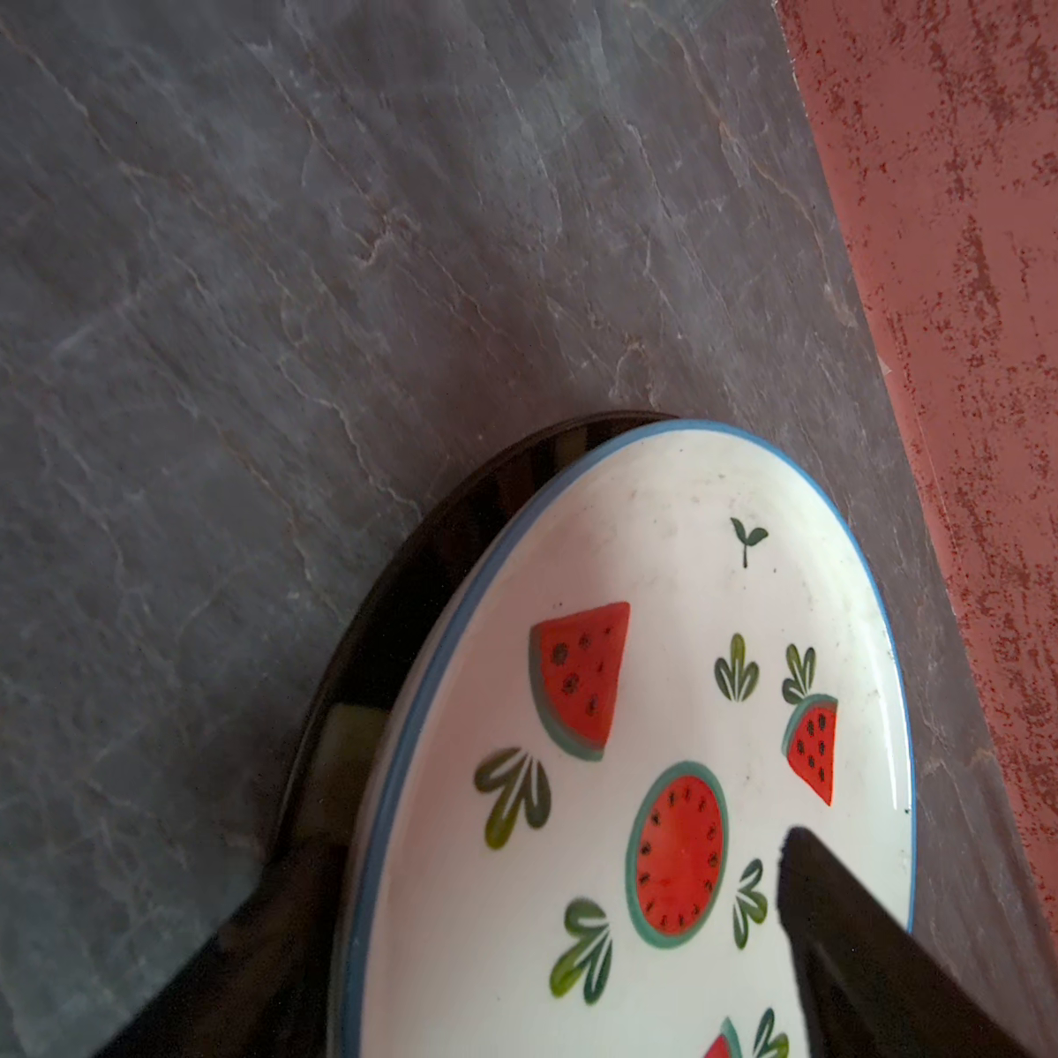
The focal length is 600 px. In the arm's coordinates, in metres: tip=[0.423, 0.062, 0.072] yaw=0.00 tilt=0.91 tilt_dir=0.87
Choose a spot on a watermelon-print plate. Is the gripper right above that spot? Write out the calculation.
Watermelon-print plate: at (632, 686)
Where the gripper would land: (473, 836)
Gap right in the picture ≈ 0.047 m
Gap up in the picture ≈ 0.023 m
Picture right, in the arm's axes = (cos(yaw), sin(yaw)) = (cos(0.00), sin(0.00)) = (1.000, 0.000)
Picture up, in the arm's axes = (-sin(yaw), cos(yaw)) = (0.000, 1.000)
Move = gap right × picture right + gap up × picture up = 0.047 × (1.000, 0.000) + 0.023 × (0.000, 1.000) = (0.047, 0.023) m
Goal = tip + move = (0.423, 0.062) + (0.047, 0.023) = (0.470, 0.085) m
Length of the move = √(0.047² + 0.023²) = 0.052 m
Lined up (within 0.02 m)? 0.052 ≥ 0.02, so no
